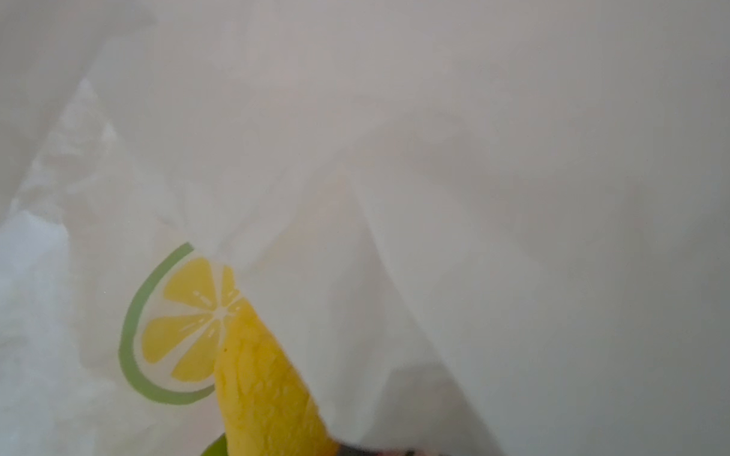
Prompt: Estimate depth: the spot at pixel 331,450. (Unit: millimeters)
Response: 79 millimeters

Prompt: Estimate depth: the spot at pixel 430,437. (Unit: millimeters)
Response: 92 millimeters

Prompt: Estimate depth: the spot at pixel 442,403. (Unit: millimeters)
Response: 81 millimeters

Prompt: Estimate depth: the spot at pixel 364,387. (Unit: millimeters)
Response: 81 millimeters

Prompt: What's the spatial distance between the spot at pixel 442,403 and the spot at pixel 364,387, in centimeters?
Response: 1.6 centimeters

